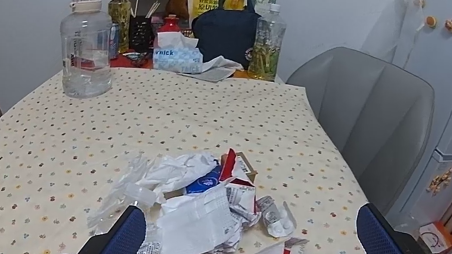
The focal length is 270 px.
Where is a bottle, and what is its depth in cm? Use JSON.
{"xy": [267, 42], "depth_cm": 73.1}
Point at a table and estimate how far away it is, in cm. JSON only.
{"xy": [34, 168], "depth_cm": 28.1}
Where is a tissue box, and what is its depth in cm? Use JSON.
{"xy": [177, 59], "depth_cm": 67.7}
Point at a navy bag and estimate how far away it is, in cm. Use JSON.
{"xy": [224, 29], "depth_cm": 77.1}
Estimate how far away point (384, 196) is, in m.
0.595
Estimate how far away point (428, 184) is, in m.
1.005
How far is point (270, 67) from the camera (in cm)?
77.3
